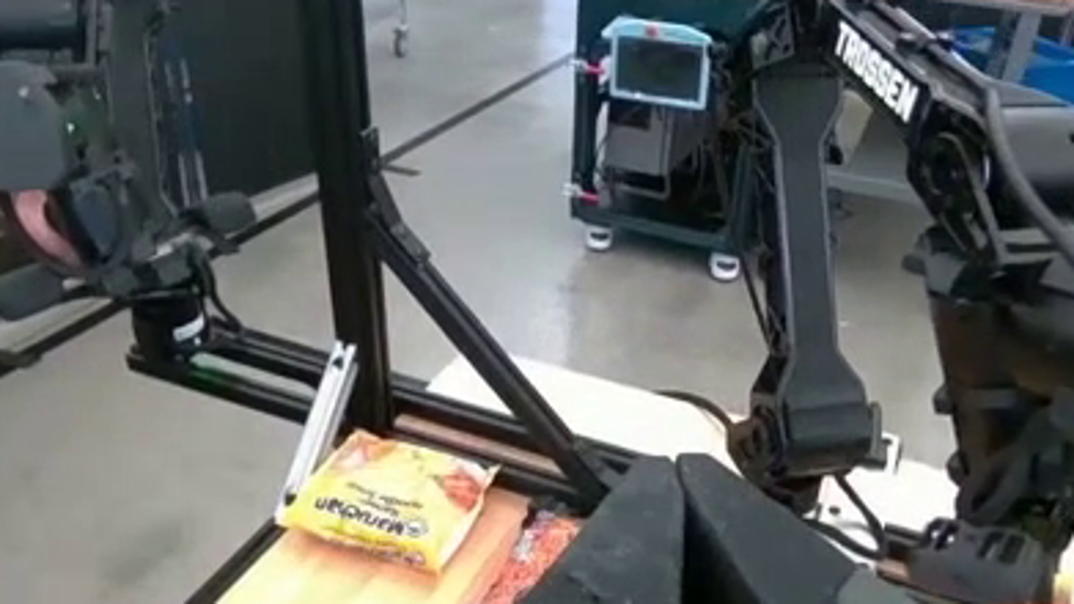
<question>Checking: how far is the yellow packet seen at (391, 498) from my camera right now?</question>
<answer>About 69.5cm.</answer>
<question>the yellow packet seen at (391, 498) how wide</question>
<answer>Roughly 13.5cm.</answer>
